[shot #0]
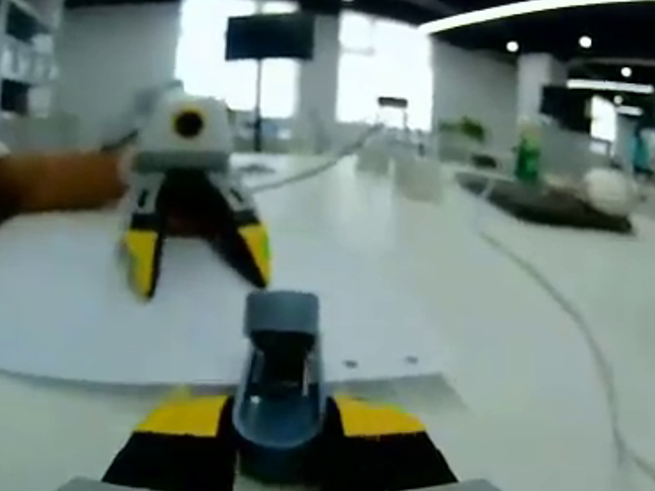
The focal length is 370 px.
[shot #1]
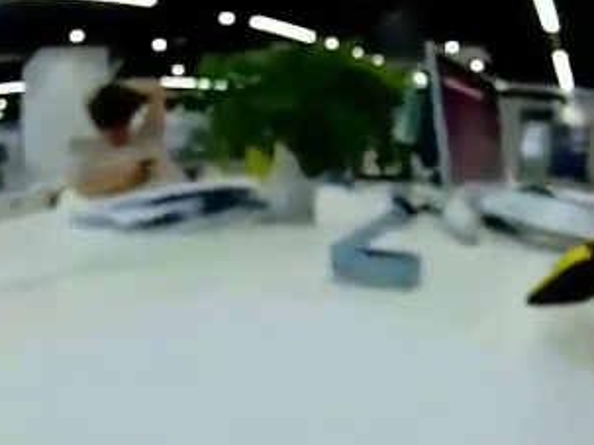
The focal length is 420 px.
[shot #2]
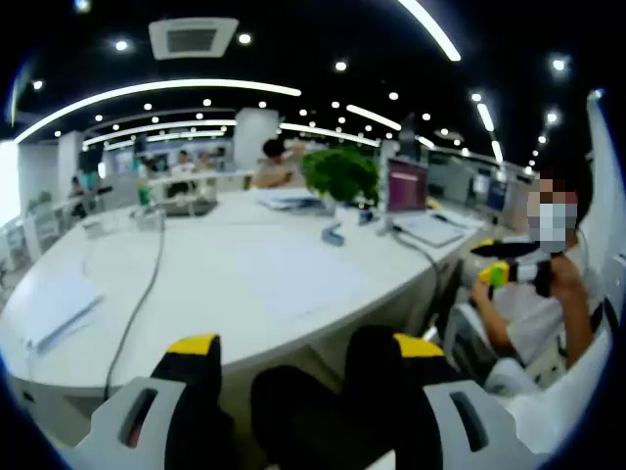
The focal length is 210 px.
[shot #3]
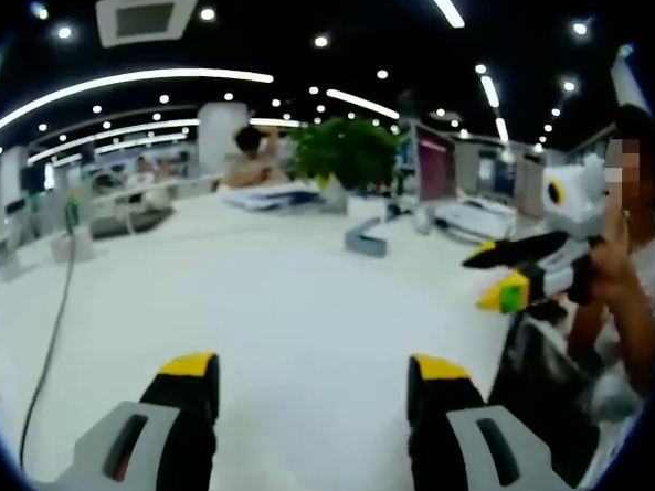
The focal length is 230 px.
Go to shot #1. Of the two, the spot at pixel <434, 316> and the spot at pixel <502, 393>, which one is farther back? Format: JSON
{"answer": "spot at pixel <434, 316>"}
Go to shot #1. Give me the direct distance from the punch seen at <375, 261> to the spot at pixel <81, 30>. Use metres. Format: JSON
{"answer_m": 6.094}
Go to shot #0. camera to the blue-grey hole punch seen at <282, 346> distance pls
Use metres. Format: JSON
{"answer_m": 0.109}
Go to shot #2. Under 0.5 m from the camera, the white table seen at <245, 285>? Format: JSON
{"answer": true}
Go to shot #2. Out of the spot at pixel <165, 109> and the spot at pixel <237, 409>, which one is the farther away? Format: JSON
{"answer": "spot at pixel <165, 109>"}
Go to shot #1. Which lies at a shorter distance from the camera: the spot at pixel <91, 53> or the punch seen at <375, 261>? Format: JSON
{"answer": "punch seen at <375, 261>"}
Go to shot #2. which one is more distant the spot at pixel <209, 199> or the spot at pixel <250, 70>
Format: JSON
{"answer": "spot at pixel <250, 70>"}
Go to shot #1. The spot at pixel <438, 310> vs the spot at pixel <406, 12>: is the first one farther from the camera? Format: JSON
{"answer": false}
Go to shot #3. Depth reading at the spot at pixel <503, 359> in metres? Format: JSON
{"answer_m": 0.145}
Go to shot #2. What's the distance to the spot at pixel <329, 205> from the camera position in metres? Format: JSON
{"answer_m": 0.860}
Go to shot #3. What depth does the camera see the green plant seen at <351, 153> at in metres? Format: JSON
{"answer_m": 0.537}
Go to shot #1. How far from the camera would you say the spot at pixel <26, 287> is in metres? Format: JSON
{"answer_m": 0.341}
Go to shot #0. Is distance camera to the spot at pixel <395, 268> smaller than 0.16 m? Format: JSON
{"answer": false}
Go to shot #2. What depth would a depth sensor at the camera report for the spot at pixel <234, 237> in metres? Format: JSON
{"answer_m": 0.564}
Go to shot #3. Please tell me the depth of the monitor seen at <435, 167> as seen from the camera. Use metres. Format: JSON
{"answer_m": 0.643}
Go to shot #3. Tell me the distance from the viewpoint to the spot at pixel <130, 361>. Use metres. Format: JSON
{"answer_m": 0.127}
